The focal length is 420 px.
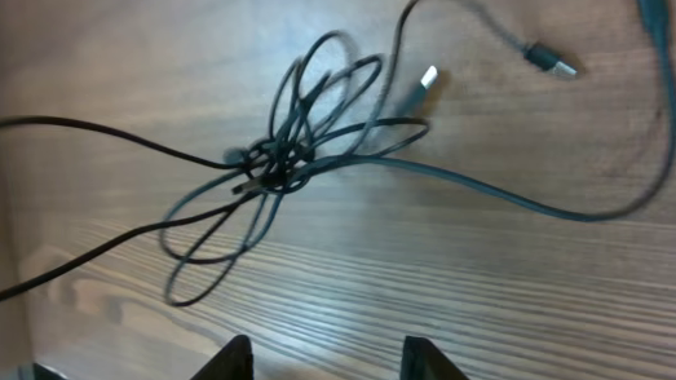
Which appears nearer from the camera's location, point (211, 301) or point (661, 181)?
point (661, 181)

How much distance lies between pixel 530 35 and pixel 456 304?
0.189 metres

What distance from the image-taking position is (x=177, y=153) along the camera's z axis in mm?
448

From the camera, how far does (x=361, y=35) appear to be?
322mm

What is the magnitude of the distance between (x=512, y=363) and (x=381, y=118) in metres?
0.201

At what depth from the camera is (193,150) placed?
1.449 feet

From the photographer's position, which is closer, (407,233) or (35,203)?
(407,233)

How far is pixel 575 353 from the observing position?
0.269 meters

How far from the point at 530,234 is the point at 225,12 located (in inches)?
12.75

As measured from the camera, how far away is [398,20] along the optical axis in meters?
0.304

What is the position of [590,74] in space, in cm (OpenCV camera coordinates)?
(14.7, -6.8, 24.7)

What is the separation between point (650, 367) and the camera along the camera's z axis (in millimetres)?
248

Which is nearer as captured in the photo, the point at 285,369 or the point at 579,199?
the point at 579,199

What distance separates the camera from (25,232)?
27.81 inches

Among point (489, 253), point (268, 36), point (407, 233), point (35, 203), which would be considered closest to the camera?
point (489, 253)

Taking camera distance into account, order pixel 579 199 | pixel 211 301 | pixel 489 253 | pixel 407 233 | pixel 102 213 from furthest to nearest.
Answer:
pixel 102 213, pixel 211 301, pixel 407 233, pixel 489 253, pixel 579 199

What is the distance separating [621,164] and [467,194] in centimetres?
9.1

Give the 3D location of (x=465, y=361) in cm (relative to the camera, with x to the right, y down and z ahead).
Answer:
(9.6, 12.9, 31.1)

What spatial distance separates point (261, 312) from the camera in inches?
16.53

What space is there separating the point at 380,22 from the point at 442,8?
0.153ft

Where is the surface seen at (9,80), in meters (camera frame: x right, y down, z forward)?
(-0.517, -0.172, 0.653)

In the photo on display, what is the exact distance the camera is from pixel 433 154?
0.304m

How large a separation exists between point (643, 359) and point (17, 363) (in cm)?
94.7
